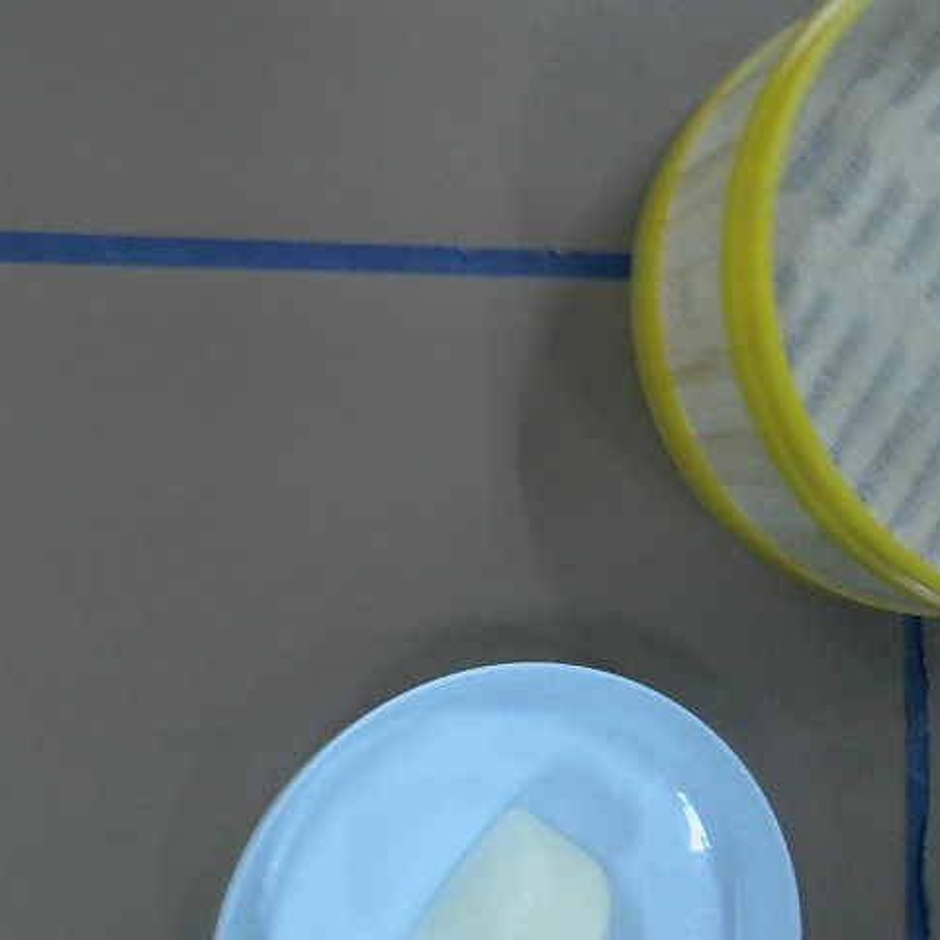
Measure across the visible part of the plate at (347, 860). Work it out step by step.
True span ≈ 15.7 cm
Opposite edges: (275, 801), (766, 801)
Span in pixels = 766 - 275 = 491 px
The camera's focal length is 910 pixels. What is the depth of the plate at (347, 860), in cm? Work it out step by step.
Distance = focal length × true span / span in pixels = 910 × 15.7 / 491 = 29.1 cm
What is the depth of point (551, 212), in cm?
30.5
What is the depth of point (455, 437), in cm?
29.9
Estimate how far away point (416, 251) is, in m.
0.298
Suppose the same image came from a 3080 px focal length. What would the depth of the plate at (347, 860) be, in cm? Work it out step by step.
Distance = focal length × true span / span in pixels = 3080 × 15.7 / 491 = 98.5 cm
